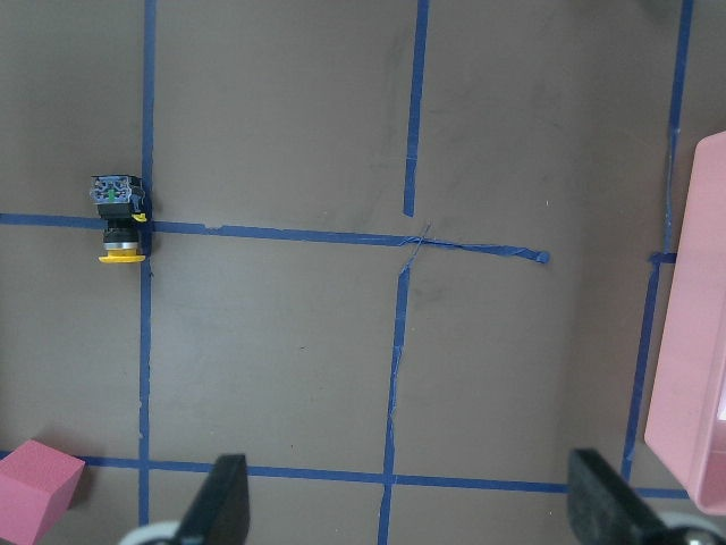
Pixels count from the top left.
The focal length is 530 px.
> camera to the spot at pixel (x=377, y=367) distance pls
approx. 506 millimetres
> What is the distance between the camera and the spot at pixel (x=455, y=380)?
approx. 507 millimetres
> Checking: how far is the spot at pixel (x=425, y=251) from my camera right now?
approx. 491 millimetres
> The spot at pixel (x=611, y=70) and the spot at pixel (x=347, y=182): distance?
approx. 255 millimetres
